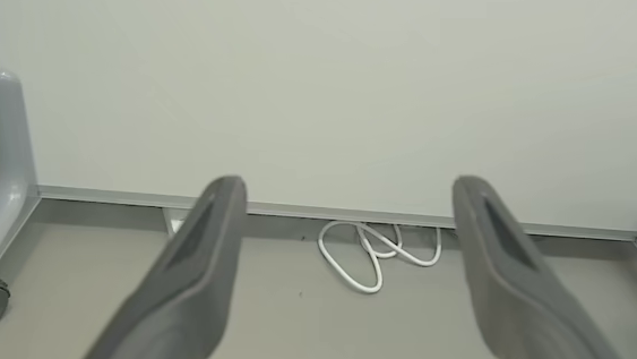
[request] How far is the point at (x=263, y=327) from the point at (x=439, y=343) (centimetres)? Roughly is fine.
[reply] approx. 23 centimetres
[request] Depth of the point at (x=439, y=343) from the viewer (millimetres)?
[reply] approx. 738 millimetres
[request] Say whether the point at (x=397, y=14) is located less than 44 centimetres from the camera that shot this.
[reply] no
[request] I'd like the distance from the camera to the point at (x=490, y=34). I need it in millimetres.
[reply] approx. 675 millimetres
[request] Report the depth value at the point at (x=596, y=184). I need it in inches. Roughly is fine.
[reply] approx. 32 inches
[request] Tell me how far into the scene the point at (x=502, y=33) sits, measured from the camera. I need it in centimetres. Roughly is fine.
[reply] approx. 67 centimetres
